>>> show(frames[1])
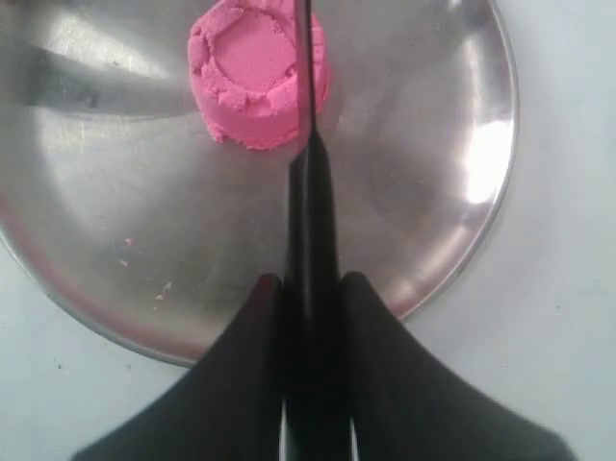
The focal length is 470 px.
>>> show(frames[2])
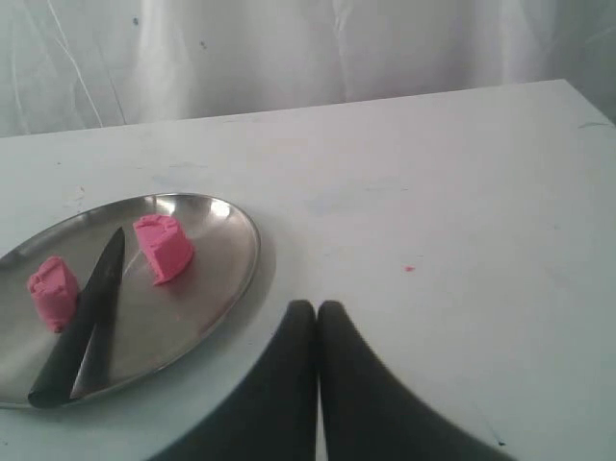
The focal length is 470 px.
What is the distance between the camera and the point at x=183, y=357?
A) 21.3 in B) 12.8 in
B
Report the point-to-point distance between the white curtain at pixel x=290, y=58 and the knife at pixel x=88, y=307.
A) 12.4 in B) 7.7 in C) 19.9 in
C
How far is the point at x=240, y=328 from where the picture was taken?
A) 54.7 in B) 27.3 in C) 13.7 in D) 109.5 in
C
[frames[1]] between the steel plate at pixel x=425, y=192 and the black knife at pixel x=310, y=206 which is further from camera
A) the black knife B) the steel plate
B
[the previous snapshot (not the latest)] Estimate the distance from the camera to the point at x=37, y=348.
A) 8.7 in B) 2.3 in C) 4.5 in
A
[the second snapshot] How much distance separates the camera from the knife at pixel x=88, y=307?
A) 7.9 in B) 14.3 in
B
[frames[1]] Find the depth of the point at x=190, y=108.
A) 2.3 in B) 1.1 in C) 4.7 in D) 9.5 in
D
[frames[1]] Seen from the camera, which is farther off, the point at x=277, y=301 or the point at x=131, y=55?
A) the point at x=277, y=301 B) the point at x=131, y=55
B
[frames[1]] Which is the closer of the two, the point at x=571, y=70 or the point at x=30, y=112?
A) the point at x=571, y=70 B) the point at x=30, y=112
B
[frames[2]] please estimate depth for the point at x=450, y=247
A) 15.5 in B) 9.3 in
A
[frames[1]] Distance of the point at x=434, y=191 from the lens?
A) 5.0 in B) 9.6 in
B
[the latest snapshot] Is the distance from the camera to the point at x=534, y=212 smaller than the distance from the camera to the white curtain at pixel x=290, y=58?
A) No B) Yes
B
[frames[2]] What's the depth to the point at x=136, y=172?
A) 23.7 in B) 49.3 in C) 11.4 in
A
